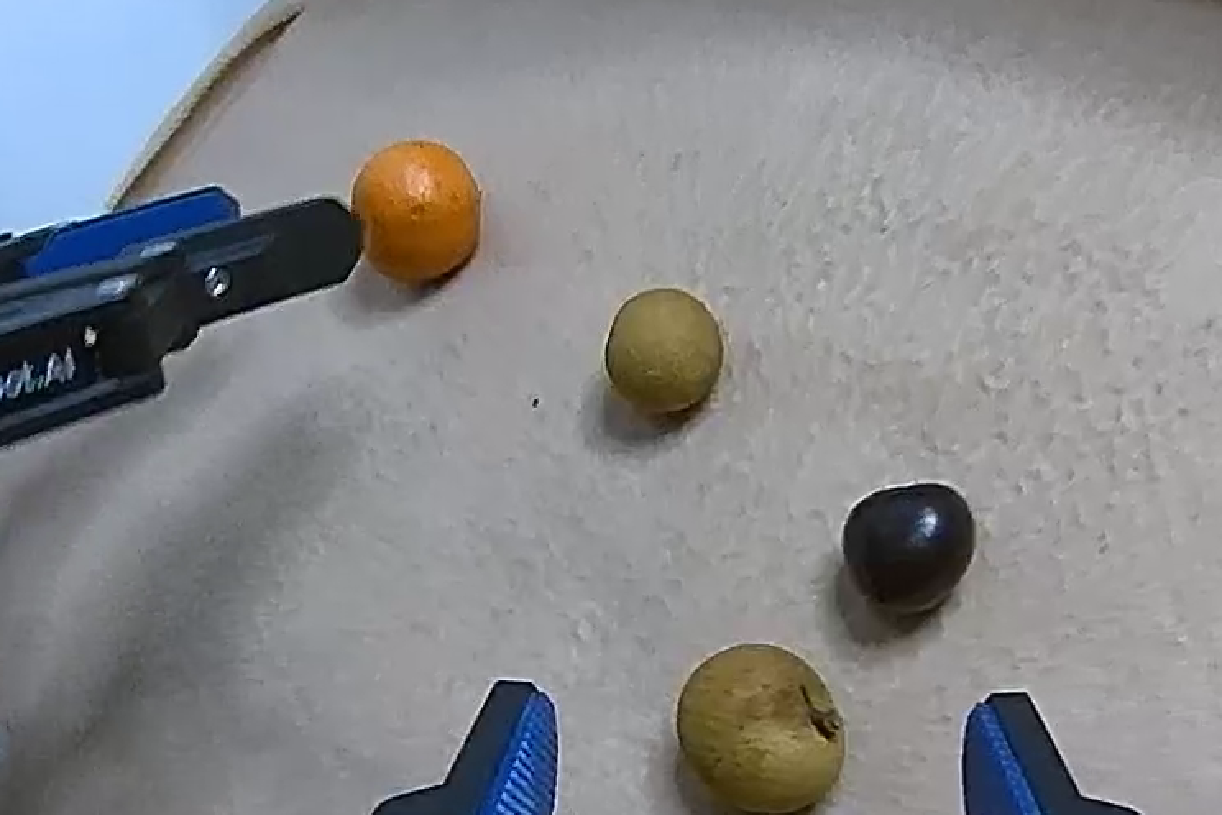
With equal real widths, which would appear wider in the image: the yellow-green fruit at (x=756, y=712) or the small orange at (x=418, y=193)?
the yellow-green fruit
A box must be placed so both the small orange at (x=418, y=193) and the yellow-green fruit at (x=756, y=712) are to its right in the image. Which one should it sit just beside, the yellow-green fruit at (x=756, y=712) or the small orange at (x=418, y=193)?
the small orange
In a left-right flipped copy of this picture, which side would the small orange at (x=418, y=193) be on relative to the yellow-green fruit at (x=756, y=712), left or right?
right
